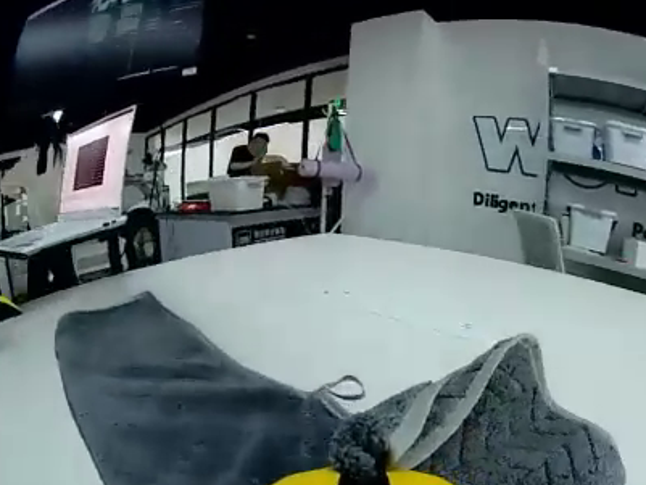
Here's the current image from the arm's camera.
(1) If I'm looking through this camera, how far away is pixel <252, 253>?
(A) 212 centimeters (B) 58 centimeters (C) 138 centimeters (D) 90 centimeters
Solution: D
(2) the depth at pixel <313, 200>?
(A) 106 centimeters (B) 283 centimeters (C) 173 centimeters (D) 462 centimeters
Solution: B
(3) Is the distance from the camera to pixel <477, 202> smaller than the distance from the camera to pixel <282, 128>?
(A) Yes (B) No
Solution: A
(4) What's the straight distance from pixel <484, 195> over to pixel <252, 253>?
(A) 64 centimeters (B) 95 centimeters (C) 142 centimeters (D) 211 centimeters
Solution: D
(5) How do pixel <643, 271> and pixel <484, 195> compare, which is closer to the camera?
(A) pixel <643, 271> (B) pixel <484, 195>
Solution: A
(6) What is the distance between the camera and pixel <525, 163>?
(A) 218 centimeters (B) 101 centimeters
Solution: A
